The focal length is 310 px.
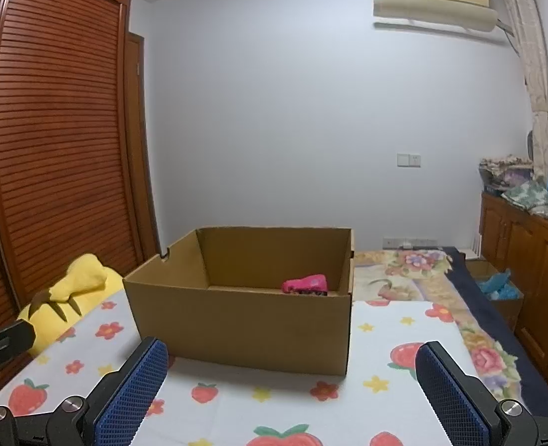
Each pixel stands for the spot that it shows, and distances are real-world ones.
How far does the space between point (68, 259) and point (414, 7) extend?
232.8 centimetres

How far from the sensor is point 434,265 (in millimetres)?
1265

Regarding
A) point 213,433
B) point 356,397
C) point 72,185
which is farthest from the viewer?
point 72,185

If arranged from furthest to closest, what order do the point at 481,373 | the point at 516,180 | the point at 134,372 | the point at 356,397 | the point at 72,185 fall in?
the point at 516,180, the point at 72,185, the point at 481,373, the point at 356,397, the point at 134,372

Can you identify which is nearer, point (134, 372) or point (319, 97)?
point (134, 372)

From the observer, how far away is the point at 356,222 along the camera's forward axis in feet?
7.059

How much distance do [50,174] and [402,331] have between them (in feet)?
3.689

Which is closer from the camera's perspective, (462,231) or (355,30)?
(355,30)

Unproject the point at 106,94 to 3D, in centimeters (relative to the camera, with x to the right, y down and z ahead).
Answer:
(-73.0, -57.3, 111.3)

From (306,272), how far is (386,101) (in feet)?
5.763

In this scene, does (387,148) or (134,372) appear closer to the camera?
(134,372)

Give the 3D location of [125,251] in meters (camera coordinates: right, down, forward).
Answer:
(-0.677, 0.118, 1.278)

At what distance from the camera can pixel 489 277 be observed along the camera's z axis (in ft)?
5.090

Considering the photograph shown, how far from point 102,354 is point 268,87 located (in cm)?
200.2

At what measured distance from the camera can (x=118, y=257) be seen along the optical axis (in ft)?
4.031

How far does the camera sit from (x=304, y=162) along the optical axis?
211.3 cm

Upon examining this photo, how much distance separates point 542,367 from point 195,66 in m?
2.916

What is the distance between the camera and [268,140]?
212.1 cm

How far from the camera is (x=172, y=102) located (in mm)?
2180

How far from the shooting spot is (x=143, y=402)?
0.083 m

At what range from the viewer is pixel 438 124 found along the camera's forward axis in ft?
6.018

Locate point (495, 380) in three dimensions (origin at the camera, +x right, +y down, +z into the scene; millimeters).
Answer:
(557, 383, 546)

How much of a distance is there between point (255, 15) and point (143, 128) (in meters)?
1.203
